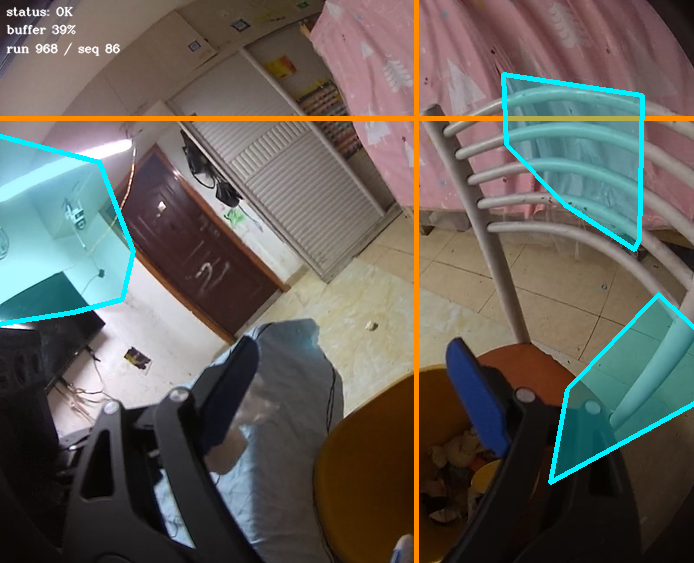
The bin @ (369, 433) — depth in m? 0.29 meters
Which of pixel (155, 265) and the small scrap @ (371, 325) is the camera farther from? Pixel (155, 265)
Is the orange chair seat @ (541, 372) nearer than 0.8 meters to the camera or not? Yes
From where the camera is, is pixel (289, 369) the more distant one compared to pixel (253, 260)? No
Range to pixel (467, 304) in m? 1.11 meters
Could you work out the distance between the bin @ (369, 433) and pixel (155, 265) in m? 2.68 meters
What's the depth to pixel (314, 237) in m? 2.05 meters
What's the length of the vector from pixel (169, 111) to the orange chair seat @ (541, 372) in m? 2.43 meters
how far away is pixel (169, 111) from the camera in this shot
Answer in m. 1.40 meters
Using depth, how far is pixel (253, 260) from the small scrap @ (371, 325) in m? 1.53 meters
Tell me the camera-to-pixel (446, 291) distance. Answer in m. 1.26 meters
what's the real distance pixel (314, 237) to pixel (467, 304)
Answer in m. 1.30 meters
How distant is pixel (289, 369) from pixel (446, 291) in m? 1.07 meters
